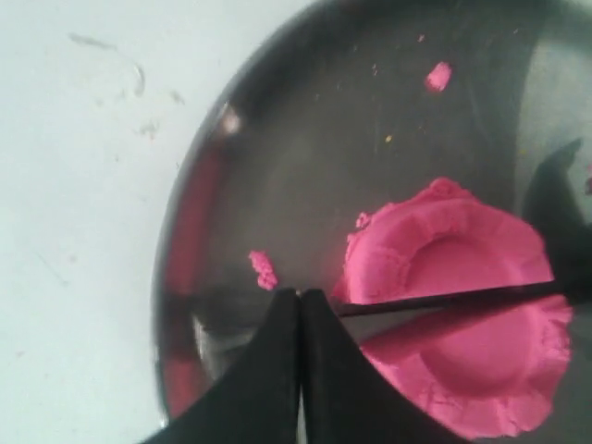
Estimate how far from the lens the steel plate at pixel 305,157 is. Use centimeters. -> 17.4
What distance separates the spot at 243,191 from the camera (centimeters)? -> 16.7
Is the spot at 484,397 out past 7 cm from the camera? Answer yes or no. -> yes
If you measured from the camera, would the spot at 379,56 or the spot at 534,297 be closer? -> spot at 534,297
Tell me if the spot at 572,304 is beyond 40 cm from the camera. Answer yes or no. -> no
